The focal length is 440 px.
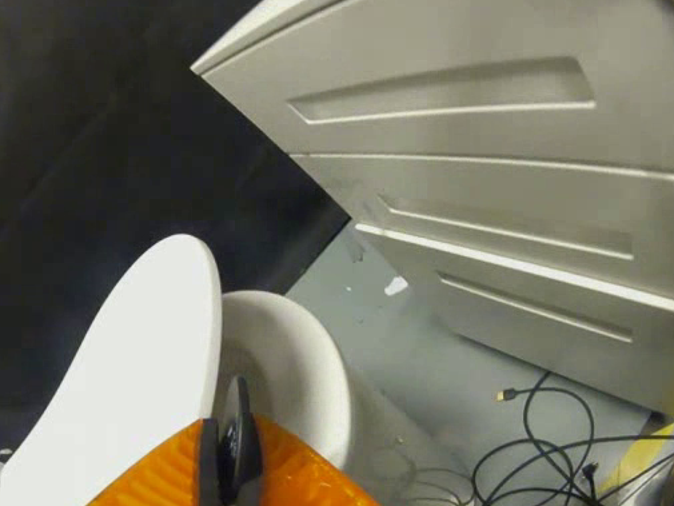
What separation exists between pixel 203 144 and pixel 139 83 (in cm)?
22.5

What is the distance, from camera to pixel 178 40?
2.777 ft

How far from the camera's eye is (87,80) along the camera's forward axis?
29.72 inches

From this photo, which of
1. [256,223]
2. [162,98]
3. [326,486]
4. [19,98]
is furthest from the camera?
[256,223]

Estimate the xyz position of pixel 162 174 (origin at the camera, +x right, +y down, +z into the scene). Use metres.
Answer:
(-0.388, -0.207, 0.915)

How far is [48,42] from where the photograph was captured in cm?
67.6

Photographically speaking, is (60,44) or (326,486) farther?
(60,44)

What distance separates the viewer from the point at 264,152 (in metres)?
1.057

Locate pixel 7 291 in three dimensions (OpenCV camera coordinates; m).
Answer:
(-0.723, 0.105, 0.769)

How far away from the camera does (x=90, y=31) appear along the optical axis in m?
0.723

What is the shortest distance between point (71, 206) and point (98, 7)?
0.533 m

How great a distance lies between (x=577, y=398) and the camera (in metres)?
0.515

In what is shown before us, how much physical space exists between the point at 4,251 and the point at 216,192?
1.725 feet

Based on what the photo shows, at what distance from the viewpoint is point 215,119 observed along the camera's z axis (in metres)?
0.956

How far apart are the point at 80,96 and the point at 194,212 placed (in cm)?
41.1

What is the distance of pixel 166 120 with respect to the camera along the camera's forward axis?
0.887m

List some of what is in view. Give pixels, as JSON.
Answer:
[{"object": "white toilet lid", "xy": [127, 378]}, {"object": "white cabinet", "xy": [521, 151]}]

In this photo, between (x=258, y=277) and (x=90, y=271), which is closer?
(x=90, y=271)
